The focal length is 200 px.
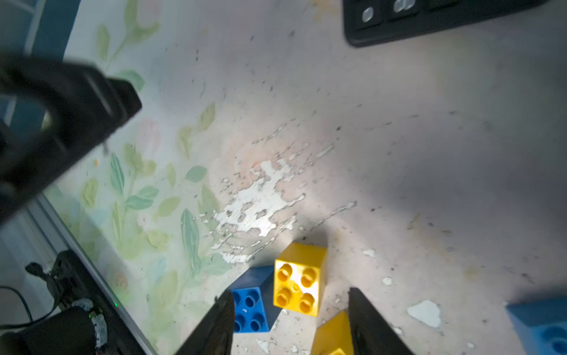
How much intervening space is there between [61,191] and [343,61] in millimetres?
394

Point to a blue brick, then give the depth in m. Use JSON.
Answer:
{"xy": [252, 304], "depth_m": 0.146}

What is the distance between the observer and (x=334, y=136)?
0.532 ft

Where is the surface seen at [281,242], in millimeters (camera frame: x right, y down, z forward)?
(-4, 49, 179)

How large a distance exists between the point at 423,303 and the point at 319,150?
131mm

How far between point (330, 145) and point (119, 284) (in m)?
0.299

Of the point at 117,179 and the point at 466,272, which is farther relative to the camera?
the point at 117,179

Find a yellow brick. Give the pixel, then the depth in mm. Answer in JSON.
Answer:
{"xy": [299, 278], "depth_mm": 134}

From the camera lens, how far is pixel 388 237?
5.97 inches

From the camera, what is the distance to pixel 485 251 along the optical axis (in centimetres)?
13.3

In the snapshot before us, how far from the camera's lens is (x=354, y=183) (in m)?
0.158

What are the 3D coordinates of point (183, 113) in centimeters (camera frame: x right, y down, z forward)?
(-10.8, -6.8, 20.9)

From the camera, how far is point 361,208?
0.157 metres

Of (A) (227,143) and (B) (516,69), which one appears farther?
(A) (227,143)

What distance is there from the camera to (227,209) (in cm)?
19.6

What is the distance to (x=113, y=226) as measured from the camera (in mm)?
249

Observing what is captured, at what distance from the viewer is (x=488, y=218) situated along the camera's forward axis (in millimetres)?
132

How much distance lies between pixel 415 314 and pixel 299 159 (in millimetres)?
140

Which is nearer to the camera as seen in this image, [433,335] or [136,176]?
[433,335]
